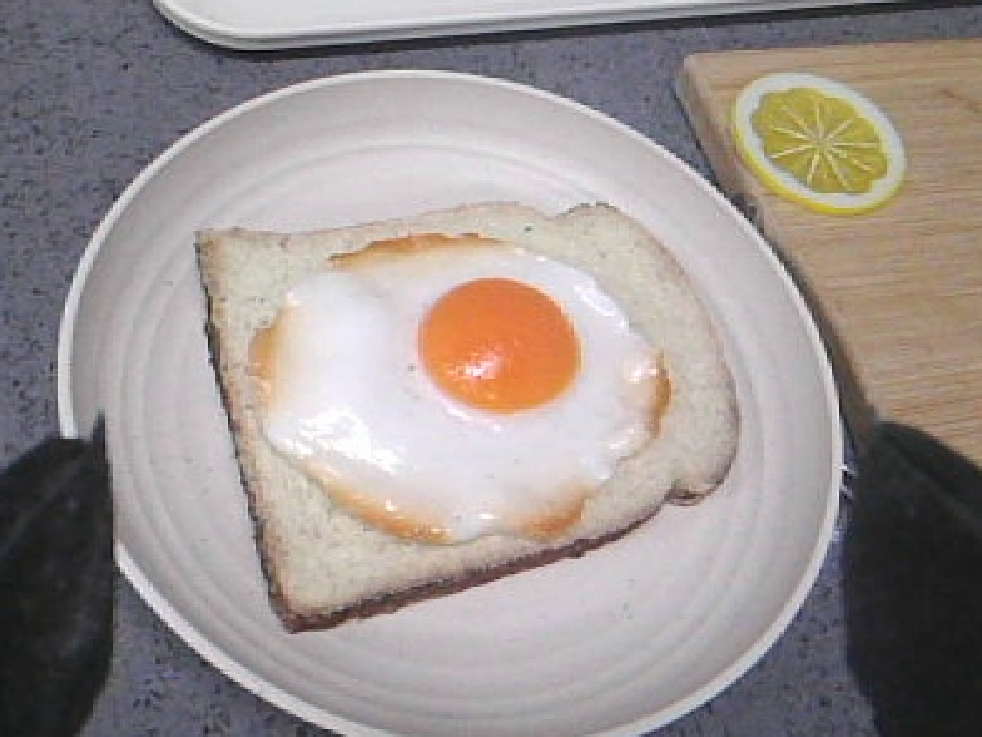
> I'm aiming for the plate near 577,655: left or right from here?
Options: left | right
right
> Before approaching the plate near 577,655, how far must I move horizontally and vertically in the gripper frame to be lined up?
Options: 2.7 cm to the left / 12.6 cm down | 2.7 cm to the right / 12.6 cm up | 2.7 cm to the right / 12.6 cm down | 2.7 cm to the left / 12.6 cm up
2.7 cm to the right / 12.6 cm down
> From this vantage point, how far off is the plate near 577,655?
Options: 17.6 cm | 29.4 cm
29.4 cm
